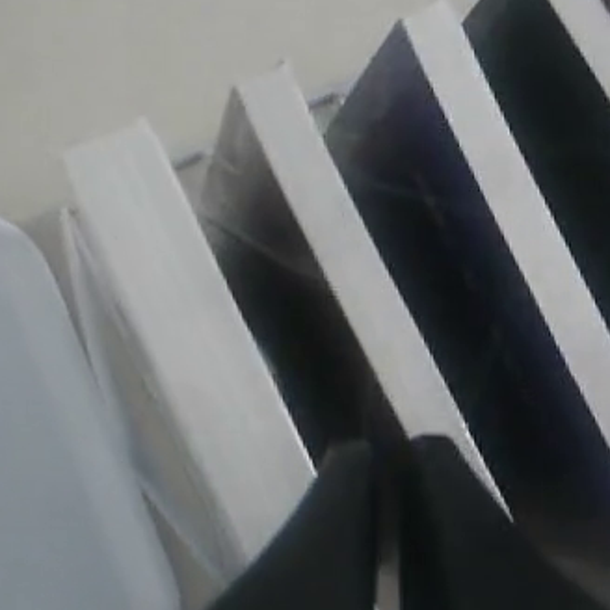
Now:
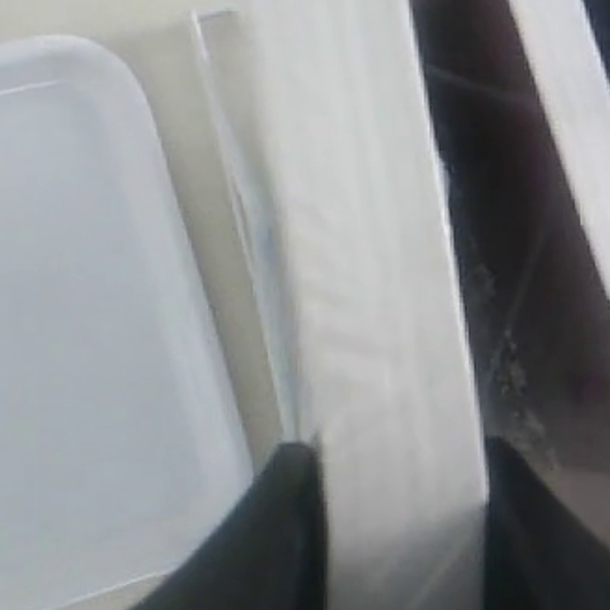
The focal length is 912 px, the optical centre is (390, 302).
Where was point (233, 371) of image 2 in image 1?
[150, 500]
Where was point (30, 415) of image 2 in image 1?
out of view
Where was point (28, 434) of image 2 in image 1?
out of view
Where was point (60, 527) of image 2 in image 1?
out of view
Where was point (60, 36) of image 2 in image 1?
out of view
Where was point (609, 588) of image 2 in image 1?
on the gripper
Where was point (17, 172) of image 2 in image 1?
out of view
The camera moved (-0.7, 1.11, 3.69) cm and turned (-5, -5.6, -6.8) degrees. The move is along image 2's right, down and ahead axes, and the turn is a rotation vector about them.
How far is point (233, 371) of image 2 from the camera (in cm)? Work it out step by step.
In image 1: (150, 500)
Lens distortion: small
Without the rotation = (150, 500) rotated by (5, 5.6, 6.8) degrees = (229, 391)
Shift in y = 391 - 371 = 20 px
Pixels from centre = 391 - 302 = 89 px
Depth = (focal length × move down - pixels from centre × move ahead) / shift = (912 × 1.11 - 89 × 3.69) / 20 = (1012.32 - 328.41) / 20 = 683.91 / 20 = 34.2 cm
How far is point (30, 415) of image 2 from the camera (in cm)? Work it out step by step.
In image 1: out of view, so can't triangulate
Depth ≈ 32.9 cm
